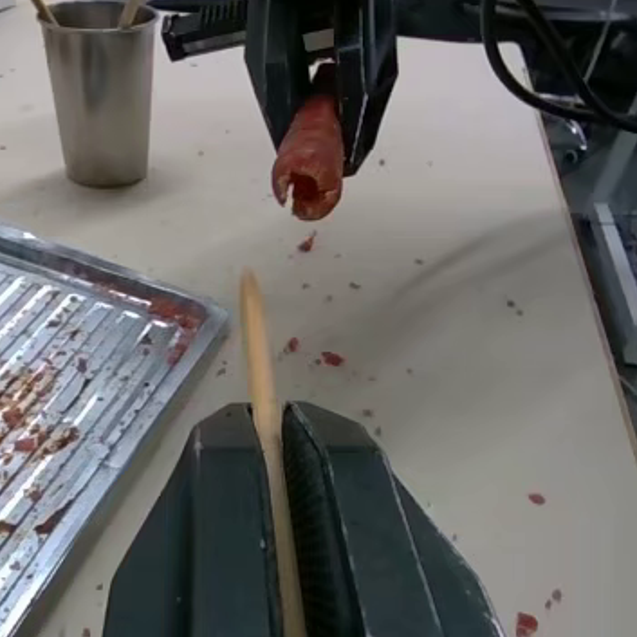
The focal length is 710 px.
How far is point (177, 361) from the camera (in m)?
0.27
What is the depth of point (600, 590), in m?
0.22
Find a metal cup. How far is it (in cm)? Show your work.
Position in the image: (100, 92)
Edge pixels: (53, 92), (150, 92)
Apparent span = 150 - 53 = 97 px
Physical span ~ 5.3 cm
Depth = focal length * physical span / apparent span = 710 * 5.3 / 97 = 38.8 cm
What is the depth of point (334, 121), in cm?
18.0
